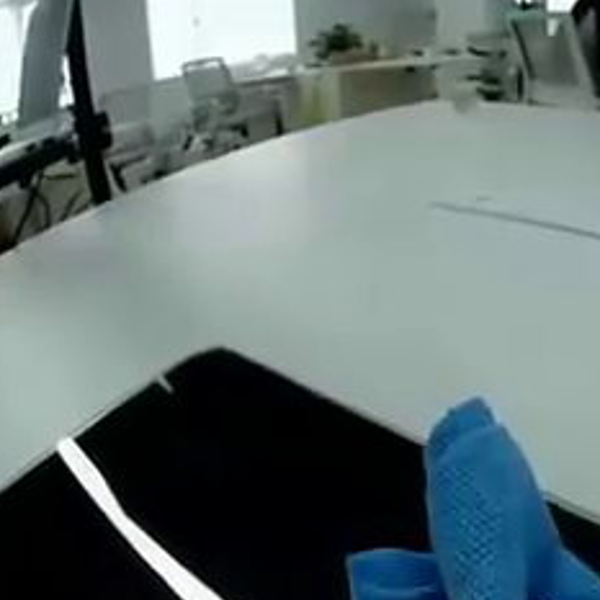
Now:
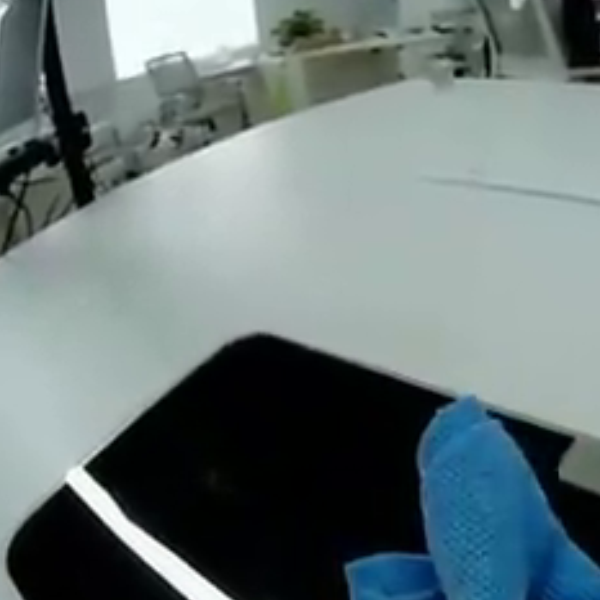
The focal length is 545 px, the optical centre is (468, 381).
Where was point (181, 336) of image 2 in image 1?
[163, 344]
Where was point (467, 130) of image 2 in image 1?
[482, 154]
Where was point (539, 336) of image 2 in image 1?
[512, 371]
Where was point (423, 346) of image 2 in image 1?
[392, 374]
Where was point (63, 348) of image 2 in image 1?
[53, 346]
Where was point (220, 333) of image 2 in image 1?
[188, 344]
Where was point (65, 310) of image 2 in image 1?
[62, 308]
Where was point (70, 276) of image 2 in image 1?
[73, 275]
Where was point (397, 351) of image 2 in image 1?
[365, 377]
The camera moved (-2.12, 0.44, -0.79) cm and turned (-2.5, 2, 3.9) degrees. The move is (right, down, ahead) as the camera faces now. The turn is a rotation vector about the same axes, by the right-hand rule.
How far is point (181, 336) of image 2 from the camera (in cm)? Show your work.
Same point in image 1: (163, 344)
Lens distortion: too large to triangulate
Estimated depth ≈ 25.9 cm
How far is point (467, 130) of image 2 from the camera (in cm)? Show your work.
Same point in image 1: (482, 154)
Lens distortion: too large to triangulate
Estimated depth ≈ 57.0 cm
